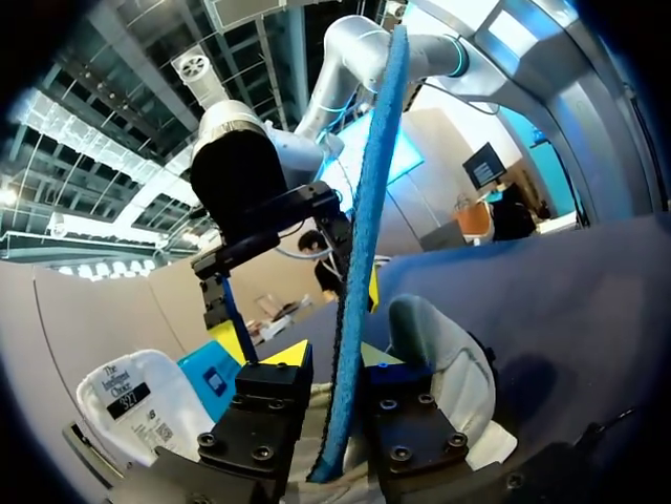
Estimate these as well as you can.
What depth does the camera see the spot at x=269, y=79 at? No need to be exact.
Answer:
4.0 m
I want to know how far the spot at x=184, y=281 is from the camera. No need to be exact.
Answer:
2.1 m
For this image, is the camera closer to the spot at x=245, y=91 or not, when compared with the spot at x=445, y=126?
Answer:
no
